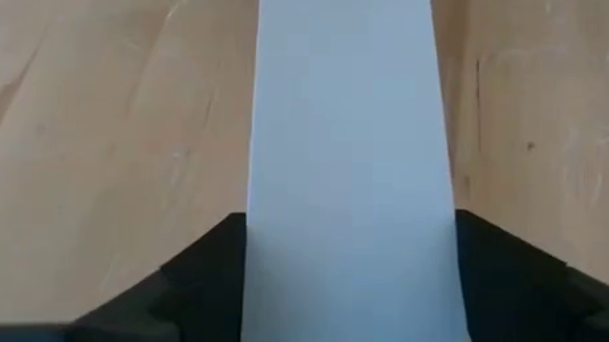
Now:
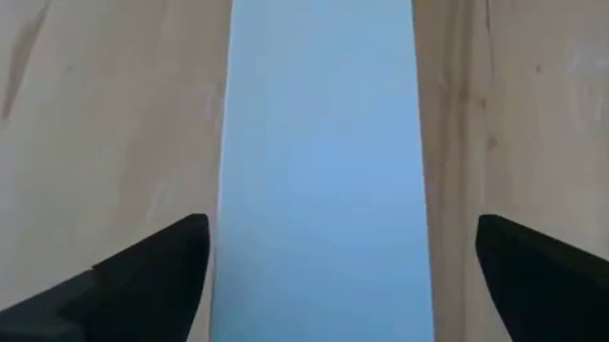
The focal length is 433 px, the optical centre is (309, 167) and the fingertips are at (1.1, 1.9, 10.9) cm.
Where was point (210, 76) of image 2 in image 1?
[184, 138]
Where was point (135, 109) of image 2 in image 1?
[103, 173]
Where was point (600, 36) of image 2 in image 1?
[599, 114]
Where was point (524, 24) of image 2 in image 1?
[517, 98]
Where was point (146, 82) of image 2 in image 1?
[117, 145]
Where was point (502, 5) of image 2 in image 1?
[493, 77]
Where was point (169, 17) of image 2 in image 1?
[147, 79]
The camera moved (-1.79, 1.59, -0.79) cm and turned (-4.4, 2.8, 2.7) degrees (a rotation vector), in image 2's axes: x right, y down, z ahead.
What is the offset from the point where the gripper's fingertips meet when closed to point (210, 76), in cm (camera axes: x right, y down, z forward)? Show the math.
Match in image 1: (184, 138)
Lens distortion: small
Without the rotation = (184, 138) rotated by (4.4, -2.8, -2.7) degrees = (158, 110)
Disparity in x = 158 − 210 = -52 px
Pixels from centre = 158 − 309 = -151 px
Depth = (focal length × move right − pixels from centre × move ahead) ÷ disparity = (433 × (-1.79) − (-151) × (-0.79)) ÷ (-52) = (-775.07 − 119.29) ÷ (-52) = -894.36 ÷ (-52) = 17.2 cm
Right of the camera = (x − centre x) × depth ÷ focal length = (210 − 309) × 17.2 ÷ 433 = -3.9 cm
Down from the camera = (y − centre y) × depth ÷ focal length = (76 − 167) × 17.2 ÷ 433 = -3.6 cm
Offset = (right, down, depth) − fingertips = (-3.9, -3.6, 17.2) − (1.1, 1.9, 10.9) = (-5.0, -5.5, 6.3) cm
Is that point where the fingertips would close? no
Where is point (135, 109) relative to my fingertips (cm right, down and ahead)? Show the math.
Match in image 1: (103, 173)
Lens distortion: small
Without the rotation = (103, 173) rotated by (4.4, -2.8, -2.7) degrees = (76, 150)
Disparity in x = 76 − 135 = -59 px
Pixels from centre = 76 − 309 = -233 px
Depth = (focal length × move right − pixels from centre × move ahead) ÷ disparity = (433 × (-1.79) − (-233) × (-0.79)) ÷ (-59) = (-775.07 − 184.07) ÷ (-59) = -959.14 ÷ (-59) = 16.3 cm
Right of the camera = (x − centre x) × depth ÷ focal length = (135 − 309) × 16.3 ÷ 433 = -6.6 cm
Down from the camera = (y − centre y) × depth ÷ focal length = (109 − 167) × 16.3 ÷ 433 = -2.2 cm
Offset = (right, down, depth) − fingertips = (-6.6, -2.2, 16.3) − (1.1, 1.9, 10.9) = (-7.7, -4.1, 5.4) cm
Is that point where the fingertips would close? no
